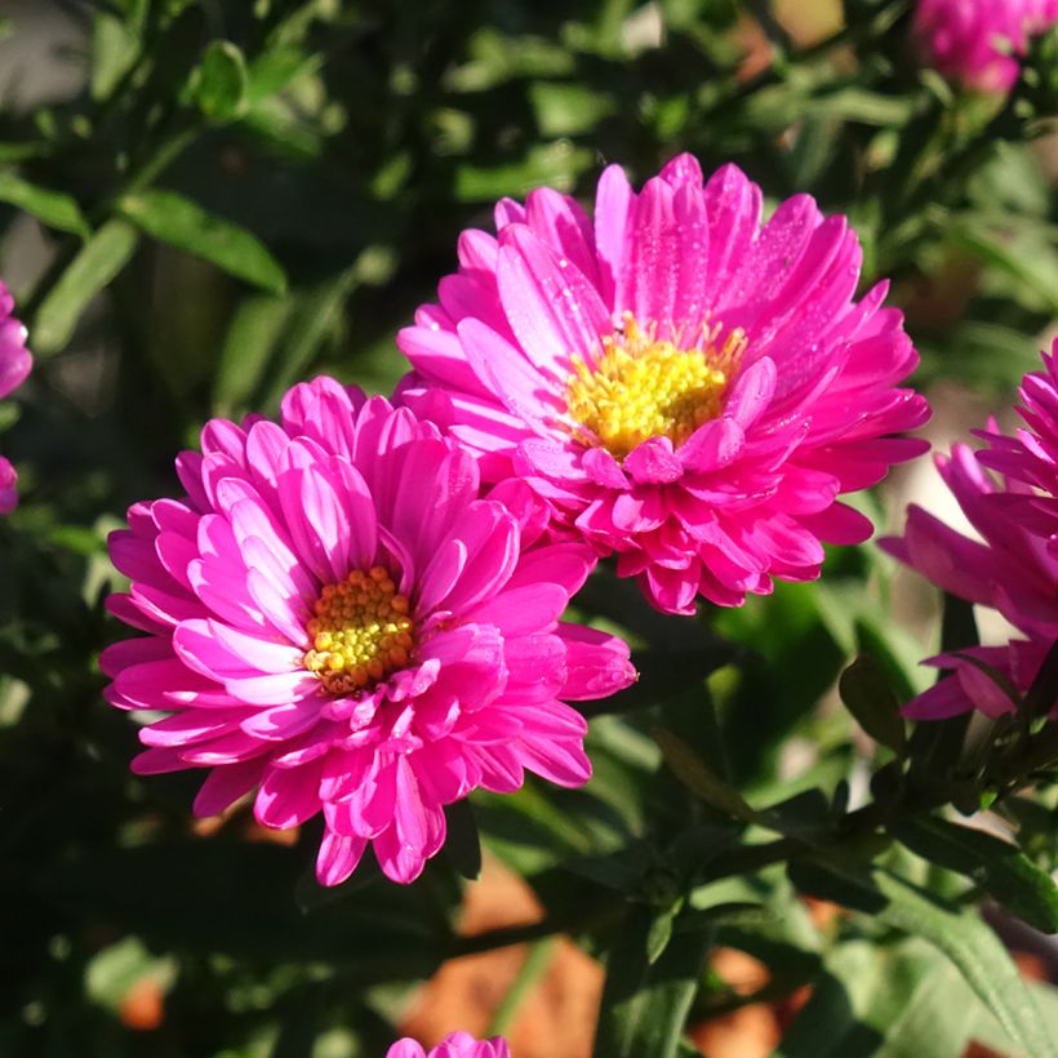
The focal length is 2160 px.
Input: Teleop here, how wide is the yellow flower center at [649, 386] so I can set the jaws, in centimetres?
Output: About 1.3 cm.
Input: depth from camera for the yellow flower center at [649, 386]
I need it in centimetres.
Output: About 15.3 cm.
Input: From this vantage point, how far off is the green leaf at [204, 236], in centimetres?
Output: About 17.7 cm.
